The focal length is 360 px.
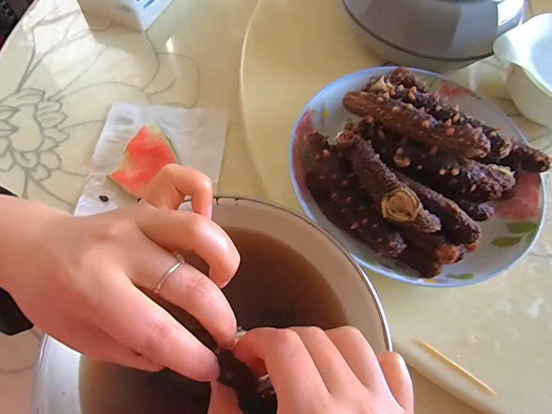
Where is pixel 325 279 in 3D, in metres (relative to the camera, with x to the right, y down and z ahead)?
(0.034, 0.050, 0.250)

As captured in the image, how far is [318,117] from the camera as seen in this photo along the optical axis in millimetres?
313

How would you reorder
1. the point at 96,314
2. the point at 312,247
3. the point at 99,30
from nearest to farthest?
the point at 96,314, the point at 312,247, the point at 99,30

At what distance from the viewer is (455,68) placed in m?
0.36

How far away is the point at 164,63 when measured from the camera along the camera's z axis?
0.41 meters

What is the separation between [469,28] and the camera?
0.32 m

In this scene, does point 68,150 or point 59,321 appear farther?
point 68,150

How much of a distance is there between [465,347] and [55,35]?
0.53m

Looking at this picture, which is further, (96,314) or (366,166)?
(366,166)

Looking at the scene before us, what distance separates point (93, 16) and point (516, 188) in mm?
492

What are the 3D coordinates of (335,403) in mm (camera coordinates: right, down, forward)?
(25, 82, 150)

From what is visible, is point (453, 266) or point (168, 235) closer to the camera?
point (168, 235)

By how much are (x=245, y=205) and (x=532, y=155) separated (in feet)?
0.72

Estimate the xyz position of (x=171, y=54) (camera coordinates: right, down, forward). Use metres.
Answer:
(-0.122, -0.178, 0.417)

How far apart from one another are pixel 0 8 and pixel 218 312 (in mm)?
761

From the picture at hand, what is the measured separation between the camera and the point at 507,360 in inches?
10.45

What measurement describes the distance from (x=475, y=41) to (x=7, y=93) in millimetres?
476

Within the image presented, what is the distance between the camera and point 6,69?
15.63 inches

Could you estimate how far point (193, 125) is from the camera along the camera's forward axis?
0.38 meters

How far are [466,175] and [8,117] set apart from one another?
1.422 ft

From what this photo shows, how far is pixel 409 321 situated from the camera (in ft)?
0.91

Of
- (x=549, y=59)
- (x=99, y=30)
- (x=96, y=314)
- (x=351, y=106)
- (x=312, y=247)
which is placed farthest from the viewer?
(x=99, y=30)

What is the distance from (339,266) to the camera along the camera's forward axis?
247 millimetres
